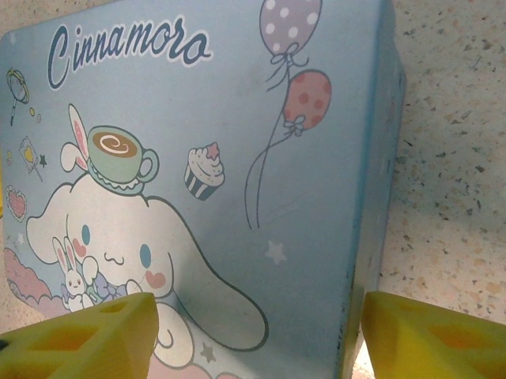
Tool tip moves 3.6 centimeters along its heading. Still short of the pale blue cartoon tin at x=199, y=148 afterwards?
No.

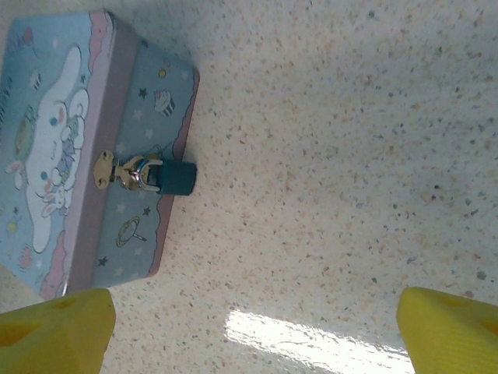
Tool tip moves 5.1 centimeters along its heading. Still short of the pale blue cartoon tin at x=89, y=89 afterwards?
Yes.

